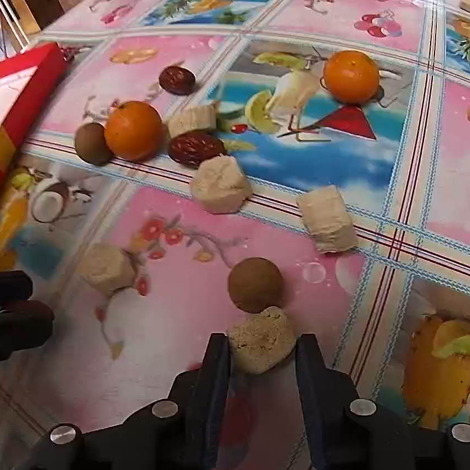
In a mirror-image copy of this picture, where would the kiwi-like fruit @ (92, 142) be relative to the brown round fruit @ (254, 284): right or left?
Right

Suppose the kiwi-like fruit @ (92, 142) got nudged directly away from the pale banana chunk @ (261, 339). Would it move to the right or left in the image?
Left

